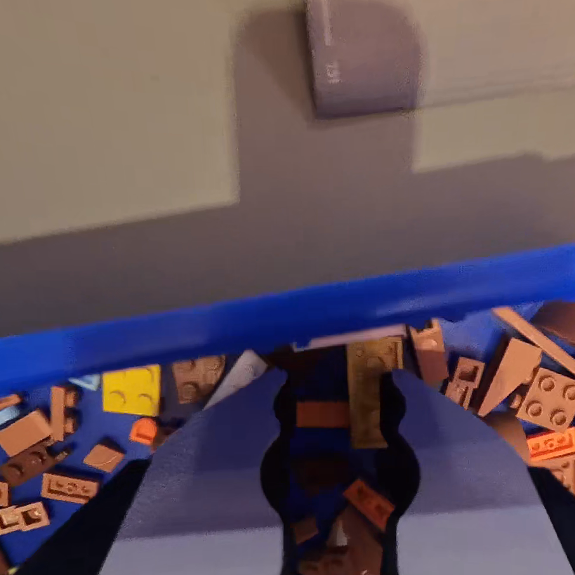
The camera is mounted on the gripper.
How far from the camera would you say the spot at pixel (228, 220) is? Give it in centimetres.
It's 15.3 centimetres away.
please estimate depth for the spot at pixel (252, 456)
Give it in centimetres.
The depth is 9.2 centimetres.
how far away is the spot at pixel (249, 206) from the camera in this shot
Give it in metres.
Approximately 0.153 metres.
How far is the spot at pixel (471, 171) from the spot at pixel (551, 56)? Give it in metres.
Somewhere around 0.031 metres.
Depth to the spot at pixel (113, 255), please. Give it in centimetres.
15.6 centimetres or so.
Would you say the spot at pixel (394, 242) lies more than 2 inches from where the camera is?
yes
